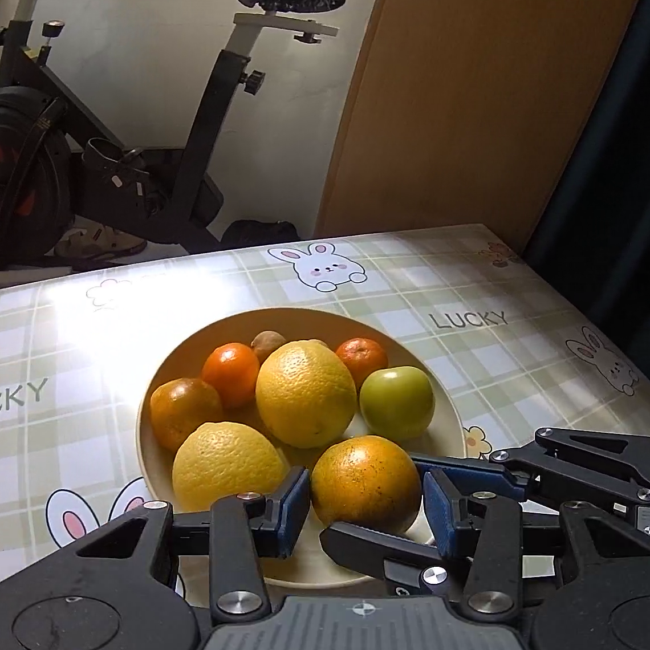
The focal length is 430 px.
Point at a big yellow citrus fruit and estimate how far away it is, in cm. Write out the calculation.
Position in the image: (305, 388)
Endpoints: (265, 425), (344, 364)
Span in the image = √((344 − 265)² + (425 − 364)²) = 100 px
True span ≈ 5.3 cm
Depth = focal length × true span / span in the image = 430 × 5.3 / 100 = 22.8 cm
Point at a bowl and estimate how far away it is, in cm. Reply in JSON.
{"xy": [308, 568], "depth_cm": 19.4}
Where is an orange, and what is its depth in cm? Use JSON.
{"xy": [232, 368], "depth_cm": 23.4}
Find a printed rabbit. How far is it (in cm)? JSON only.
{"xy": [321, 269], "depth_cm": 38.3}
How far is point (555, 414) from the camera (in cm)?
32.7
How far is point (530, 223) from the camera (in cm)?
56.3
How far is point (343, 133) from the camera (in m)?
0.472
